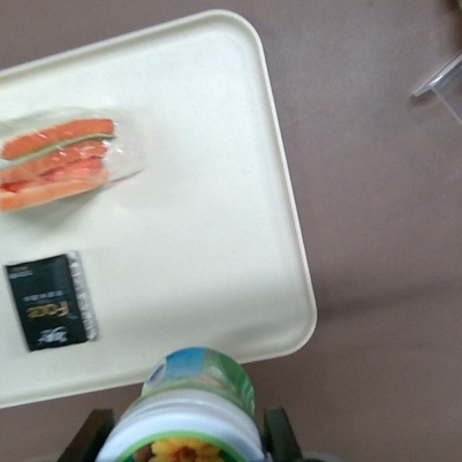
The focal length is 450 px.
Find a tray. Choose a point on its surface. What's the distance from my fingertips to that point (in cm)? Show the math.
Where the fingertips would meet: pixel (191, 425), depth ≈ 15.5 cm
Tray: pixel (189, 245), depth ≈ 36.0 cm
Forward = object depth - fingertip depth = 36.0 - 15.5 = 20.5 cm
Right of the fingertips ≈ -1.4 cm
Down from the fingertips ≈ -7.5 cm
Total distance = √(forward² + right² + down²) = √(20.5² + (-1.4)² + (-7.5)²) = 21.9 cm
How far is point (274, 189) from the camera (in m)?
0.347
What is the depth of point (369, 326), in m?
0.361
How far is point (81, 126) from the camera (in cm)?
31.3
